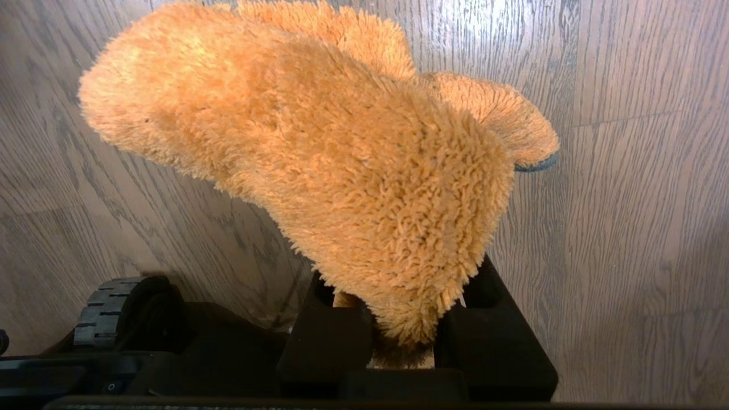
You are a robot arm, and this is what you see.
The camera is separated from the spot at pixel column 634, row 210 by 48.9 centimetres.
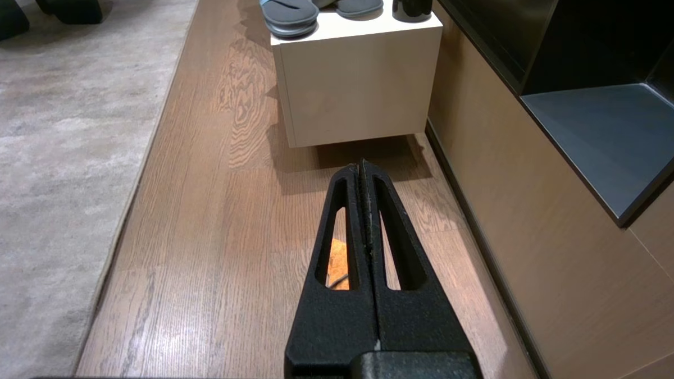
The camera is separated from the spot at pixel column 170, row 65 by 152.9 centimetres.
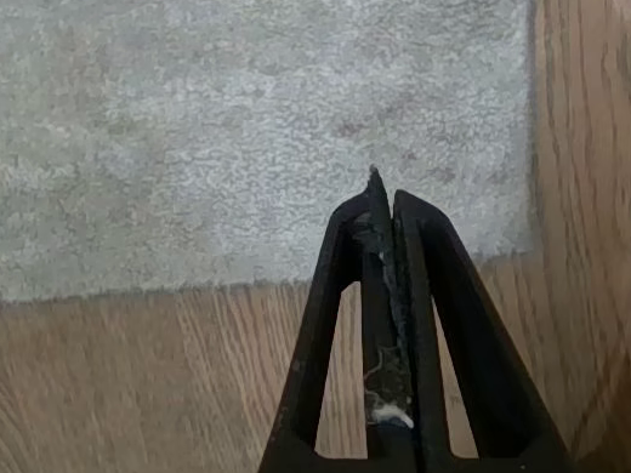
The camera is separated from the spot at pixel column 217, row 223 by 48.0 centimetres.
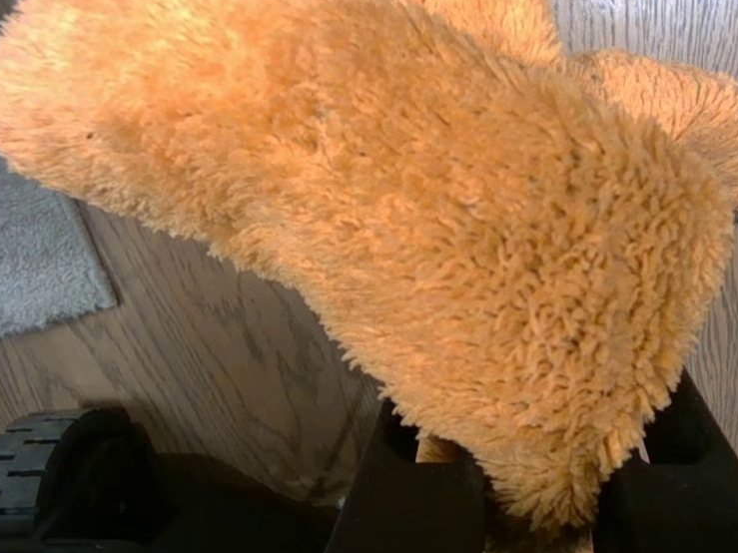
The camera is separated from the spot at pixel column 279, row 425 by 55.1 centimetres.
